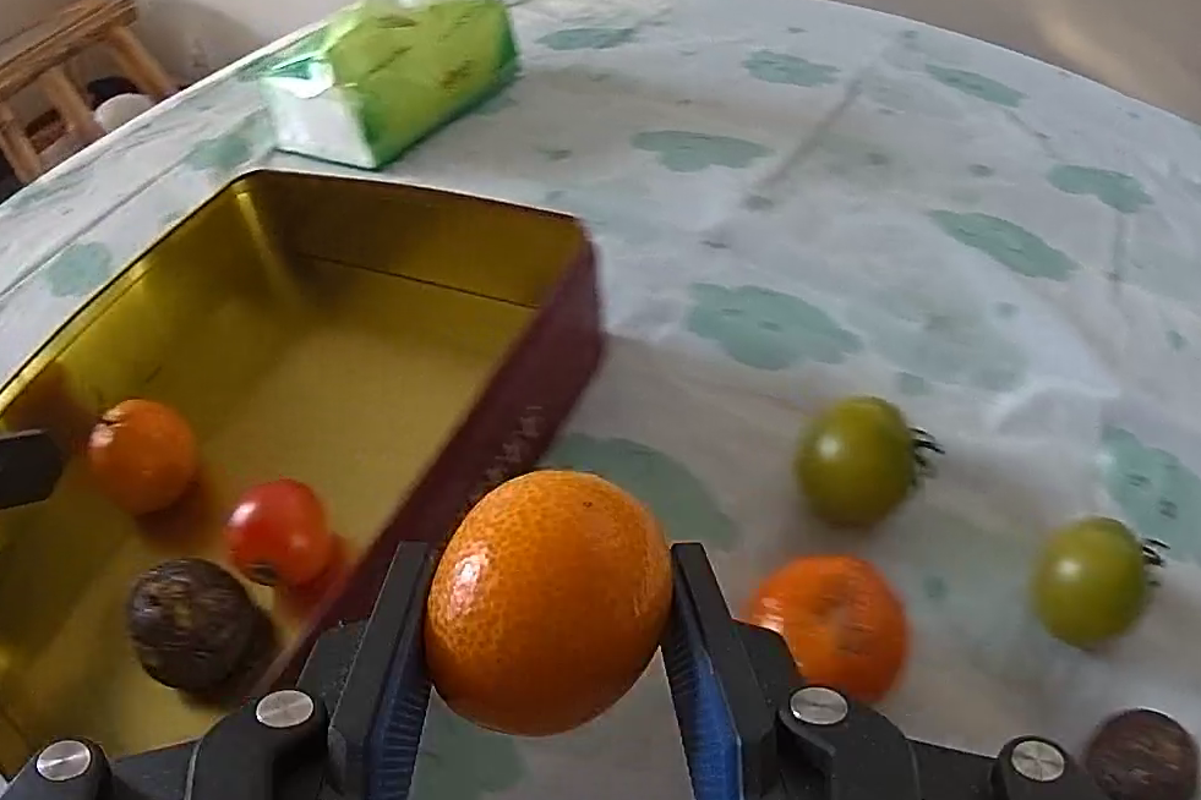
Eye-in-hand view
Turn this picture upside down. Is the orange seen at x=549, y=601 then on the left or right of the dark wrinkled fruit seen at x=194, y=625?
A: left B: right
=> A: left
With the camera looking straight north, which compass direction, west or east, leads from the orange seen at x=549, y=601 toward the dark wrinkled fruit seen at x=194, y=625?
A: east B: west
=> B: west
